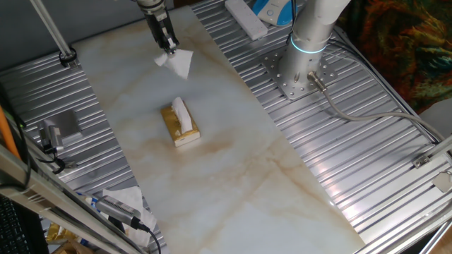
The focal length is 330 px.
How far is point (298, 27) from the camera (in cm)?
102.7
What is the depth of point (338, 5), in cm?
91.8
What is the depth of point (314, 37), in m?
1.023
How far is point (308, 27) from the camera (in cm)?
99.4
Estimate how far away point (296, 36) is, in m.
1.055
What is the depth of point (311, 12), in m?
0.950
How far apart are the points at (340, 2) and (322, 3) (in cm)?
6.3
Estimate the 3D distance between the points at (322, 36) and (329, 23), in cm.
5.0
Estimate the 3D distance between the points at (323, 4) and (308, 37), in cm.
14.7
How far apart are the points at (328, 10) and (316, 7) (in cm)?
3.6
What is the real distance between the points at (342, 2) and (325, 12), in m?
0.052
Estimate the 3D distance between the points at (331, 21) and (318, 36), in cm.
6.0
